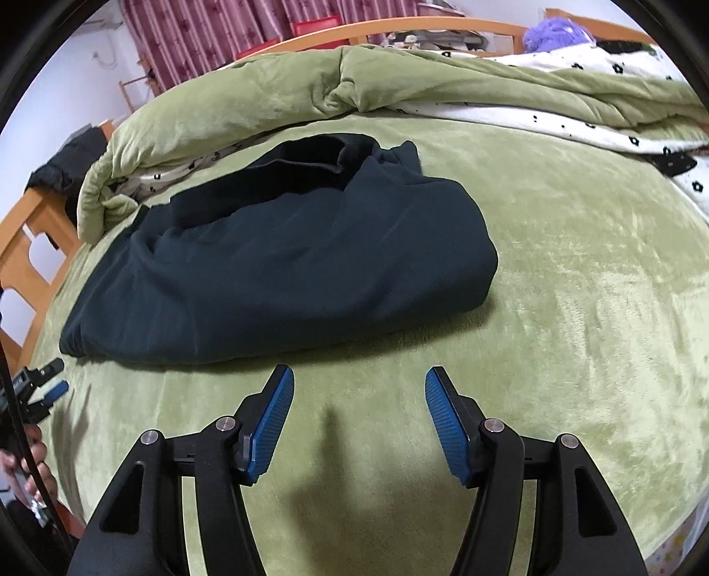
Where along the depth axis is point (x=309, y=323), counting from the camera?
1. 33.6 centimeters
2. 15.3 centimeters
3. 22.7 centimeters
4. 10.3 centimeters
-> 2. 15.3 centimeters
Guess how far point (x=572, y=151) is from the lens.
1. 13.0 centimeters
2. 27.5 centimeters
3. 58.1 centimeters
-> 2. 27.5 centimeters
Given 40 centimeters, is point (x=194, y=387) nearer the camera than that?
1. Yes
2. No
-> 1. Yes
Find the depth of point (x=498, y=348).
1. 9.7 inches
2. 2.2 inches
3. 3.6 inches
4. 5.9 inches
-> 4. 5.9 inches
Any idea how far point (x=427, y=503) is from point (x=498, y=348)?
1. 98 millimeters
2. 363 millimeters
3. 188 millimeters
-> 1. 98 millimeters
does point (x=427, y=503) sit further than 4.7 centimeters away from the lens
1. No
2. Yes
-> 2. Yes
